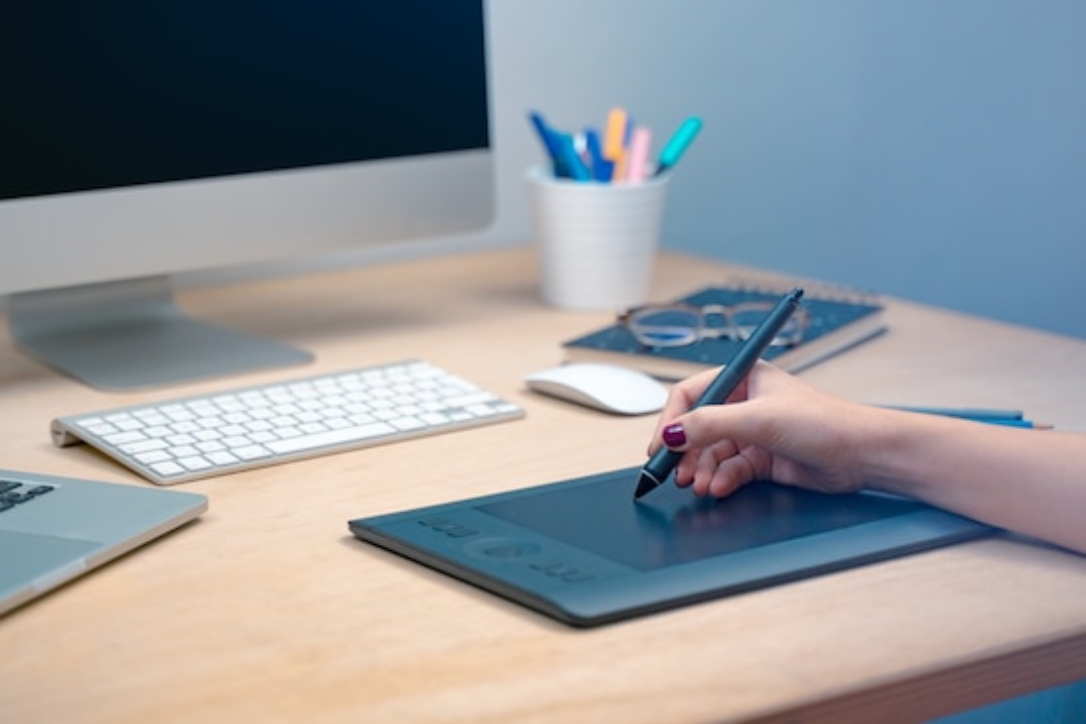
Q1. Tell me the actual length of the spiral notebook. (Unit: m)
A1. about 0.20 meters

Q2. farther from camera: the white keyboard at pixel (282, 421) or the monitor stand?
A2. the monitor stand

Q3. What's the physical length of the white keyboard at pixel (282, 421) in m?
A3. about 0.26 meters

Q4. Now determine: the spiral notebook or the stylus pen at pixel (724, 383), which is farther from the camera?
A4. the spiral notebook

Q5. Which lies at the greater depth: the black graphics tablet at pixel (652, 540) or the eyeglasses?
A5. the eyeglasses

